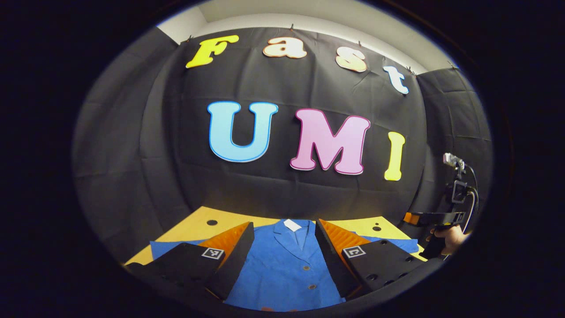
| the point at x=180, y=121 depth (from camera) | 57 cm |
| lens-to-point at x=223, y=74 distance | 53 cm |
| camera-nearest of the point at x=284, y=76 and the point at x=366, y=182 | The point at x=284, y=76 |
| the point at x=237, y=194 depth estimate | 66 cm |
